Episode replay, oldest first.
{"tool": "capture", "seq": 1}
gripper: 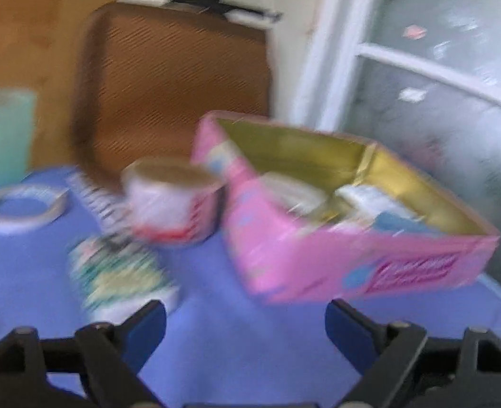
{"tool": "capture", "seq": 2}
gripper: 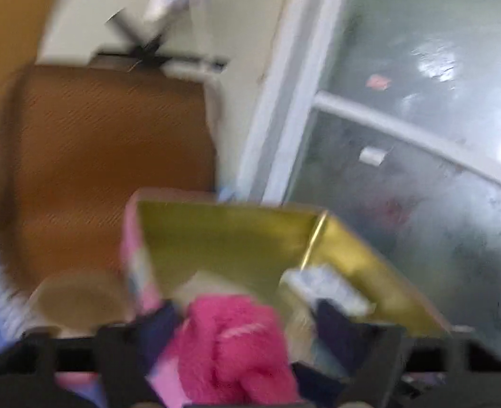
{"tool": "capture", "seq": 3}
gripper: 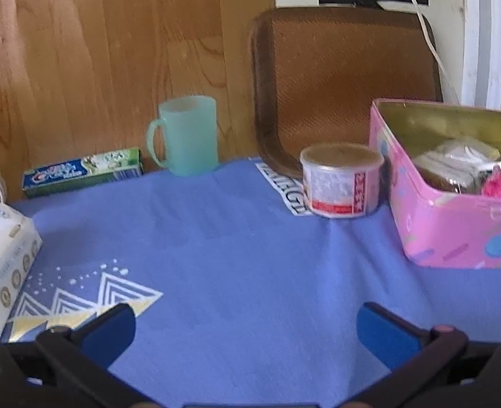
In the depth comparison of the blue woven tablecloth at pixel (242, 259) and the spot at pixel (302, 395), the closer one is the spot at pixel (302, 395).
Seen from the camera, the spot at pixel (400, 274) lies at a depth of 10.0 inches.
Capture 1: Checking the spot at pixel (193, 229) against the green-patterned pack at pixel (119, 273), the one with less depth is the green-patterned pack at pixel (119, 273).
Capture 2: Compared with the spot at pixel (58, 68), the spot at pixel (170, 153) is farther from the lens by 5.8 inches.
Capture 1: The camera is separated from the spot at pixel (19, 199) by 11.9 inches.
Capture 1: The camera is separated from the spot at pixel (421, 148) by 21.2 inches.
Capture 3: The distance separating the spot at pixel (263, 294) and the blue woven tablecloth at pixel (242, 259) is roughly 1.9 inches.
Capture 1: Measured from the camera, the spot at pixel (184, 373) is 6.8 inches away.
